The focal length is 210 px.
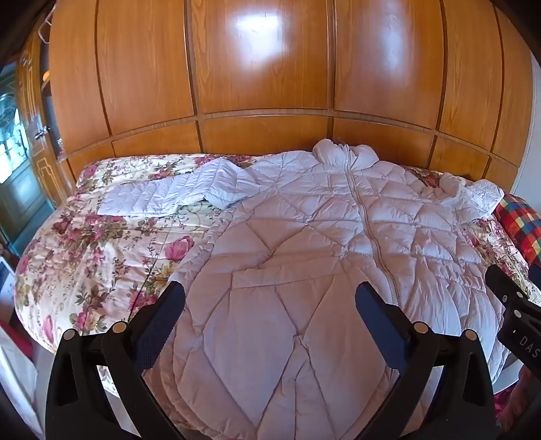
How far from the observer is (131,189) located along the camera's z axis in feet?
1.555

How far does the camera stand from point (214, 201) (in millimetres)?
370

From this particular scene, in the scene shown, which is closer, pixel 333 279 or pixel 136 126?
pixel 333 279

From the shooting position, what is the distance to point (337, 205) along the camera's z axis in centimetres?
36.0

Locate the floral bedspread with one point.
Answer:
(85, 244)

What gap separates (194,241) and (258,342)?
8.87 inches

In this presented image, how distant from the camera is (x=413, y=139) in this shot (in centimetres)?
45.8

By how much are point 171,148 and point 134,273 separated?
0.421 meters

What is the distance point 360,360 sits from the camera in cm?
15.5

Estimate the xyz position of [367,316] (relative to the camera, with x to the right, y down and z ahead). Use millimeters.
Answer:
(52, 47, 95)

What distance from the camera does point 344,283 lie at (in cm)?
22.5

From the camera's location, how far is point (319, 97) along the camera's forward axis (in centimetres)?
41.4

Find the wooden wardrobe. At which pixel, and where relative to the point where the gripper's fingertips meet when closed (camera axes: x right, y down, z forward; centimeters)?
(257, 67), offset (-2.9, -39.3, 23.7)

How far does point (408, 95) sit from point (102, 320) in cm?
78.8

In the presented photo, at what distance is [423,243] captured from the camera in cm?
27.4

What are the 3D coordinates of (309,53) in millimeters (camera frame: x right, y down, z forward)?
(87, -382, 335)

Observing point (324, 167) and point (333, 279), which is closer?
point (333, 279)

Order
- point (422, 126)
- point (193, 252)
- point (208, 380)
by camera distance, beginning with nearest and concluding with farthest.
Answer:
point (208, 380)
point (193, 252)
point (422, 126)

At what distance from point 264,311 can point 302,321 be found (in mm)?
40
